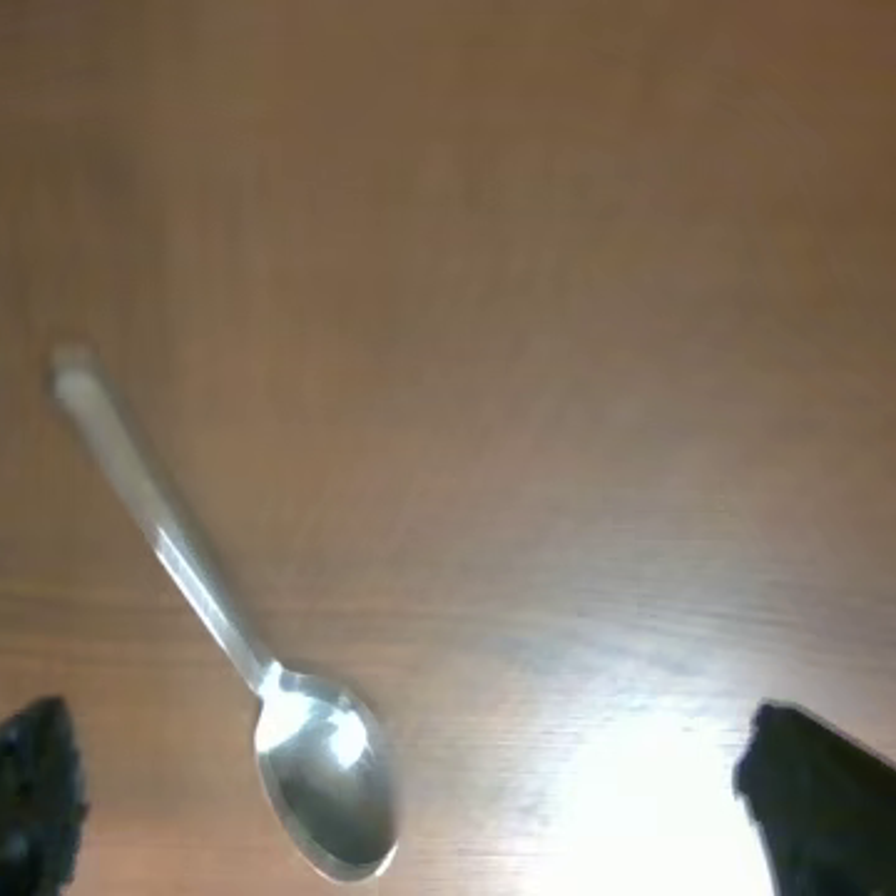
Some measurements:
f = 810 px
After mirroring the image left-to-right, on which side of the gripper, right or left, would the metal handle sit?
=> right
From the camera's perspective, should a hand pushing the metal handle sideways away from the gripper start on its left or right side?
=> right
